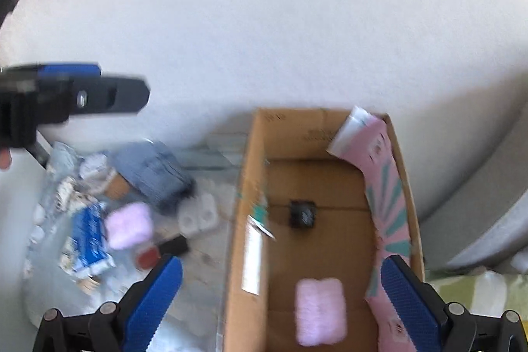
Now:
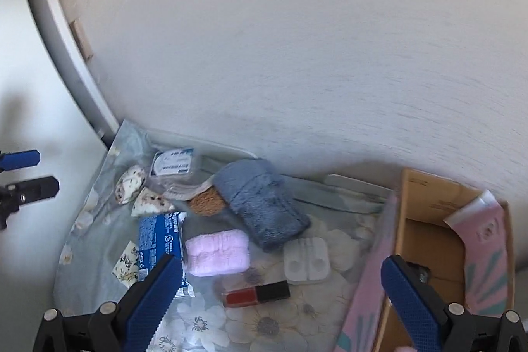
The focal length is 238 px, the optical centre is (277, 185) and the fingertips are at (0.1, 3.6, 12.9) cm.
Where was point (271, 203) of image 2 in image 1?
[158, 171]
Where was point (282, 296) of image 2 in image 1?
[183, 251]
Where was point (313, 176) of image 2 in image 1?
[198, 144]
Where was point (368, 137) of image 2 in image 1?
[221, 94]
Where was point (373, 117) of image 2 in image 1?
[217, 75]
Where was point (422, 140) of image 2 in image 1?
[266, 80]
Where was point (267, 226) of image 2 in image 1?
[156, 191]
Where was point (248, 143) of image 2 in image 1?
[142, 131]
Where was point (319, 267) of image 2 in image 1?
[208, 218]
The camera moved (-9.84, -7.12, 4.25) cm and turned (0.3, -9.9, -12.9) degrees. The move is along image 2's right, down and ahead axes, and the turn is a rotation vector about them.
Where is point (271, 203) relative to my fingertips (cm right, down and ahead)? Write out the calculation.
In image 1: (158, 171)
Lens distortion: too large to triangulate
Depth ~ 29.0 cm
Right of the camera = (x - centre x) * depth / focal length = (271 - 277) * 29.0 / 238 = -0.7 cm
Down from the camera = (y - centre y) * depth / focal length = (203 - 185) * 29.0 / 238 = 2.2 cm
Offset = (right, down, depth) - fingertips = (-0.7, 2.2, 29.0) - (0.1, 3.6, 12.9) = (-0.8, -1.4, 16.1) cm
Is that point where the fingertips would close? no
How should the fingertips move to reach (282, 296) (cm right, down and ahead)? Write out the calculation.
In image 1: (183, 251)
Lens distortion: too large to triangulate
Depth ~ 25.6 cm
Right of the camera ~ 0.5 cm
Down from the camera ~ 12.9 cm
Offset = (right, down, depth) - fingertips = (0.5, 12.9, 25.6) - (0.1, 3.6, 12.9) = (0.4, 9.3, 12.7) cm
Is that point where the fingertips would close? no
